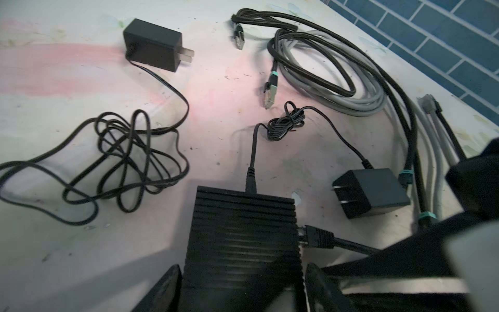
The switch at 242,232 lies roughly 0.019 m from the fingertips.
